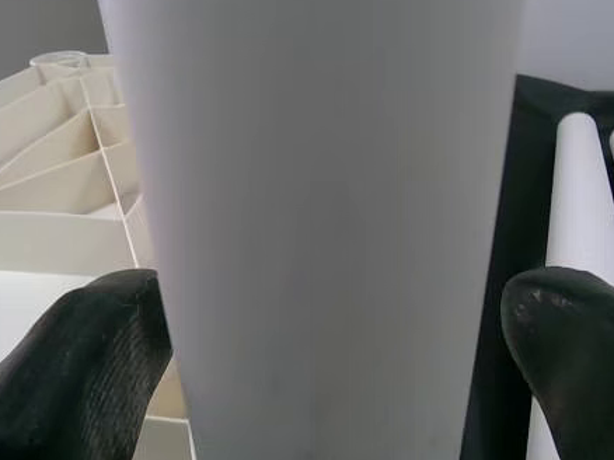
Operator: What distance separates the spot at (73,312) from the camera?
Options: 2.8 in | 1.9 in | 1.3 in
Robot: 2.8 in
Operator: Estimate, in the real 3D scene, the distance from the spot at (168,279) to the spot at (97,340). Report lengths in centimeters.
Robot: 1.3 cm.
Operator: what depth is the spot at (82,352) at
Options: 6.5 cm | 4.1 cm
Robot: 6.5 cm
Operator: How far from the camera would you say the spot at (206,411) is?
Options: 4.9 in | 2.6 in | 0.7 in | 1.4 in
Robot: 2.6 in
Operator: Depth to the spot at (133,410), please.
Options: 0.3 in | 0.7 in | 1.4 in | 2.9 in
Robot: 2.9 in
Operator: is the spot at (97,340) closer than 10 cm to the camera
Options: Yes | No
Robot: Yes
